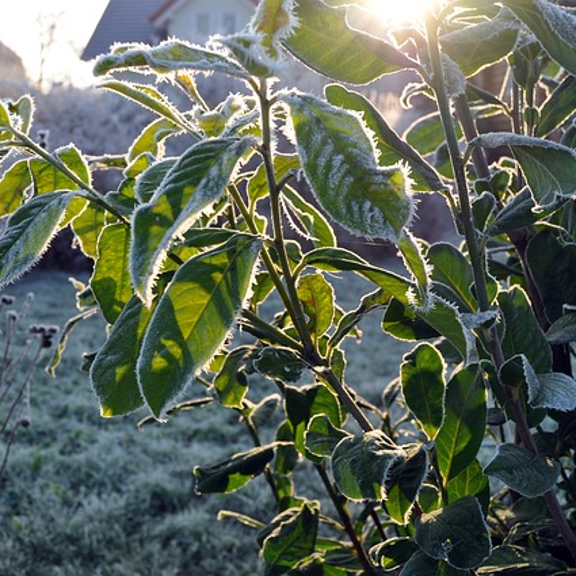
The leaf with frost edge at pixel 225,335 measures 52 millimeters across.
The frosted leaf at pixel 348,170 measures 48 millimeters across.
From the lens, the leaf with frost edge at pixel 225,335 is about 981 millimeters away.
